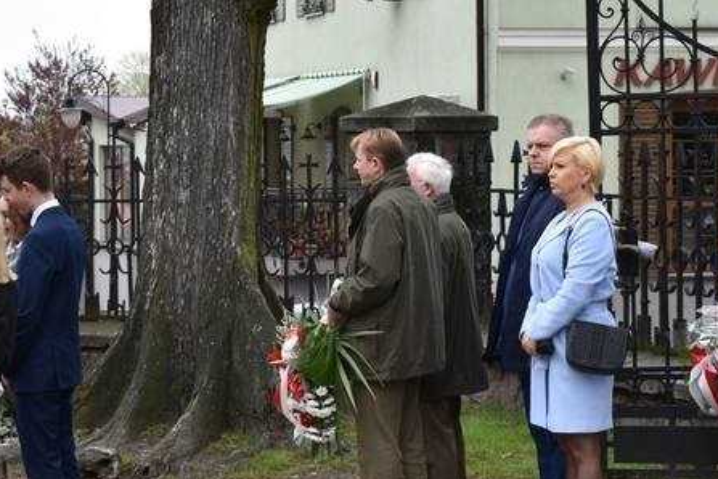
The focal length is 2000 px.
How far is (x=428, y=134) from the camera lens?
13.7 m

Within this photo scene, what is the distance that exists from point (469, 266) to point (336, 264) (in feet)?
17.6

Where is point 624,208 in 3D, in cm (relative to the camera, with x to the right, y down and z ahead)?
(169, -20, 1270)

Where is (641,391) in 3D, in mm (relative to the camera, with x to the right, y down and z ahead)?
(1679, 902, 11862)

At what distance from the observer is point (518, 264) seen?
937 centimetres

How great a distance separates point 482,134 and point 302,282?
3620 millimetres

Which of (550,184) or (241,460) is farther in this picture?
(241,460)

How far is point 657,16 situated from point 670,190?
39.2 feet

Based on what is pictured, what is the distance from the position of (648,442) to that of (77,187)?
644cm

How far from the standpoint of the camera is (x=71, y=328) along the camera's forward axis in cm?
870

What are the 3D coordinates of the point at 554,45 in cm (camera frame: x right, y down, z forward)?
(291, -287, 2966)

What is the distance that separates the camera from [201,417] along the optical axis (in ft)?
38.7

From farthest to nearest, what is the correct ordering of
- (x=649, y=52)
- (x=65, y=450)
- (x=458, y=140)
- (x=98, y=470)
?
(x=649, y=52) → (x=458, y=140) → (x=98, y=470) → (x=65, y=450)

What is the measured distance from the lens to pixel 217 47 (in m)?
12.2

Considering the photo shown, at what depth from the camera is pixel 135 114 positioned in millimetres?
45806

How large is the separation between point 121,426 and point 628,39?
375cm

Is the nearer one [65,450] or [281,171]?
[65,450]

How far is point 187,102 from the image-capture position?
12.3 m

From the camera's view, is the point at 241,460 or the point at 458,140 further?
the point at 458,140

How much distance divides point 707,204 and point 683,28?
9.41m

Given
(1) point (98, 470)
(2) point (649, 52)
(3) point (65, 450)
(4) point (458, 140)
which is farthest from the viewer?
(2) point (649, 52)

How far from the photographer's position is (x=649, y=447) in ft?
35.7

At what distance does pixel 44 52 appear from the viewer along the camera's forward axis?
54646 millimetres
